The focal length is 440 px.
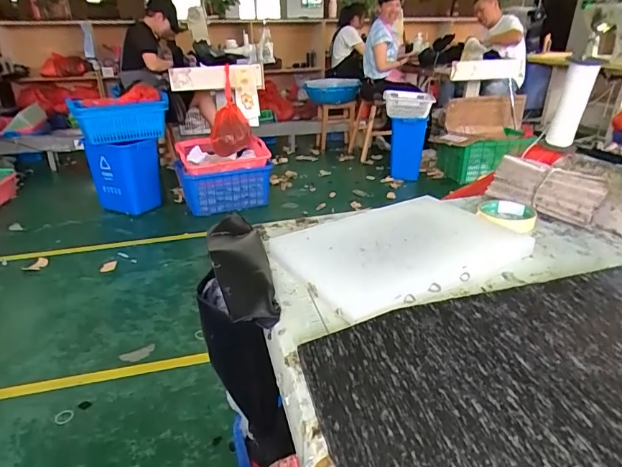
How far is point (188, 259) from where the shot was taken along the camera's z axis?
2.328 m

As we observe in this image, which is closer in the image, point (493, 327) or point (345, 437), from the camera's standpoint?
point (345, 437)

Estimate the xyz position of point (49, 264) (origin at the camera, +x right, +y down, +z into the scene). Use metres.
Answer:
(-1.440, 0.173, 2.433)

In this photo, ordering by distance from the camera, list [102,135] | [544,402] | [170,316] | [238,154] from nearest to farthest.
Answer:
[544,402], [170,316], [102,135], [238,154]

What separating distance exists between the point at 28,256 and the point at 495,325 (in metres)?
2.607

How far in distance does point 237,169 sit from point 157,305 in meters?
0.965

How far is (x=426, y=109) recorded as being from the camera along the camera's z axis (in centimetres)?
251.7

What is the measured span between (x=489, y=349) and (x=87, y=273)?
2286 mm

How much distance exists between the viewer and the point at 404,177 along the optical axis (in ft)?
9.382

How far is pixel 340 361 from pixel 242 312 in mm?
162

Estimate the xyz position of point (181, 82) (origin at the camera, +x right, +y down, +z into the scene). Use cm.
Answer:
(-74.4, -86.2, 255.8)

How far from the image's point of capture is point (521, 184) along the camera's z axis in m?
0.693

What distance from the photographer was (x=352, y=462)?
1.015 ft

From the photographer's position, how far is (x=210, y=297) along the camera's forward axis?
59.5cm

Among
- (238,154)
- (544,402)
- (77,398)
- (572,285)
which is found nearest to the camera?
(544,402)

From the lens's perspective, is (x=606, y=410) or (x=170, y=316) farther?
(x=170, y=316)

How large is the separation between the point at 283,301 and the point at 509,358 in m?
0.248

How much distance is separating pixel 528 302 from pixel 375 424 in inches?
9.11

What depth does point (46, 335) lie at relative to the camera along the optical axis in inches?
71.71

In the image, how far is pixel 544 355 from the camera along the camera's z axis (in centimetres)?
39.3

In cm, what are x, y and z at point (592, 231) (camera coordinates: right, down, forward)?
(40.7, -0.2, 64.2)

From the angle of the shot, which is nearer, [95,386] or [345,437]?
[345,437]

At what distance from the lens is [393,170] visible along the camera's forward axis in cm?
283.2
